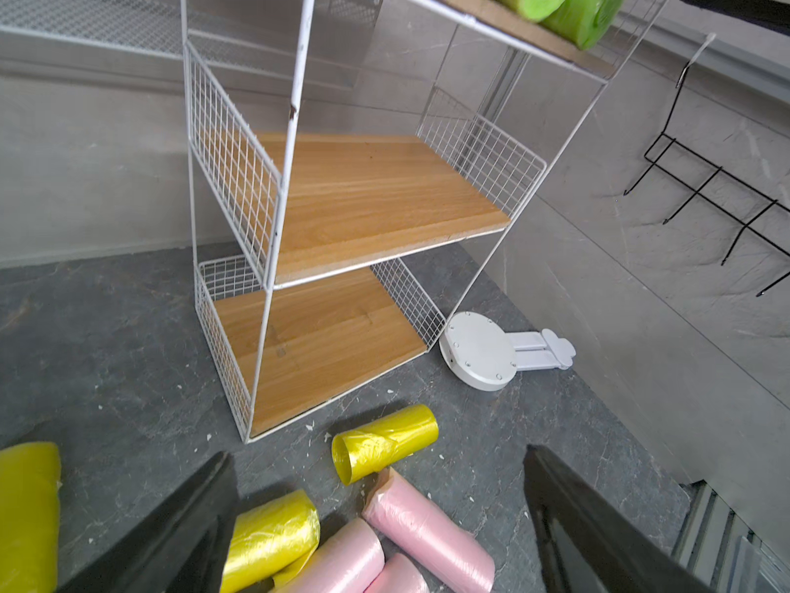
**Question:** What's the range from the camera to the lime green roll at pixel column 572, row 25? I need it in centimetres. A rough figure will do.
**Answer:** 25 cm

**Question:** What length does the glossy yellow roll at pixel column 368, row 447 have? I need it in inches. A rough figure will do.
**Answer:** 5 in

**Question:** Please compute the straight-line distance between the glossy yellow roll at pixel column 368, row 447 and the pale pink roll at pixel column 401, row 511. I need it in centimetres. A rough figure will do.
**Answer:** 7 cm

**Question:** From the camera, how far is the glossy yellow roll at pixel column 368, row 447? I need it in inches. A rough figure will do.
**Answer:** 15 in

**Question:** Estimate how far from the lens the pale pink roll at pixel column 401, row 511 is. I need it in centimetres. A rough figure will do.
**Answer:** 35 cm

